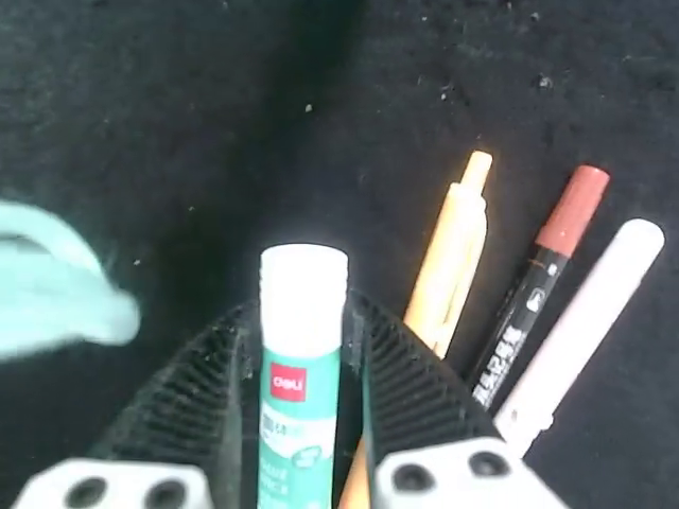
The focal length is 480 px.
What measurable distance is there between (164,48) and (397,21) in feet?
0.19

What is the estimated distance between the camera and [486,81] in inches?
5.07

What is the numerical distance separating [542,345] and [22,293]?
145mm

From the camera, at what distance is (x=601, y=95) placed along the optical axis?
133 millimetres

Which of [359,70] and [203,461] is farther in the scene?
[359,70]

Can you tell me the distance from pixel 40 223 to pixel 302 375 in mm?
78

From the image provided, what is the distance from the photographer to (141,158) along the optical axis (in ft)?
0.41

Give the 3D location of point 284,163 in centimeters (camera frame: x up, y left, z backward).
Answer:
(2.4, 1.9, -12.8)

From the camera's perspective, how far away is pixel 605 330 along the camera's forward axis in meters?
0.14

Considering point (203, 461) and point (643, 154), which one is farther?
point (643, 154)

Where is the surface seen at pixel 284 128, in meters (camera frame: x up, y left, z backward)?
(0.033, 0.018, -0.126)

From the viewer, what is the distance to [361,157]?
12.9cm

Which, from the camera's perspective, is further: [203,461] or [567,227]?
[567,227]

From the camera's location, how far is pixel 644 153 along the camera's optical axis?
13.7cm

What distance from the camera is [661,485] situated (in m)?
0.16

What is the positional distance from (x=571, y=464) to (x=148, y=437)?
129 millimetres

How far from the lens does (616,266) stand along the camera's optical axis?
137 mm

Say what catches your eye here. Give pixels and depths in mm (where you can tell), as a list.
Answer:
- glue stick (305, 279)
- white pen (581, 319): 138 mm
- black pen (543, 279): 136 mm
- orange pen (451, 249): 133 mm
